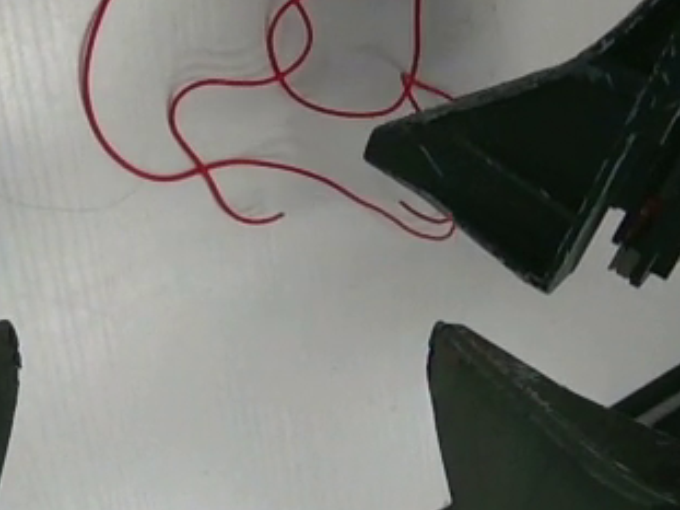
- Check whether the distance from the camera to the point at [110, 101] exceeds 0.4 m. Return a boolean.
- false
- More than 0.5 m between the camera and the point at [549, 246]? Return a boolean.
- false
- In terms of distance to the camera, which is greater: the point at [643, 333] or the point at [47, 508]? Tell me briefly.
- The farther one is the point at [643, 333].
- Okay, the point at [484, 401] versus the point at [20, 14]: which one's closer to the camera? Tell me briefly.
- The point at [484, 401] is closer.
- distance camera the point at [243, 125]
Give it in meters. Tell me briefly.
- About 0.311 m.
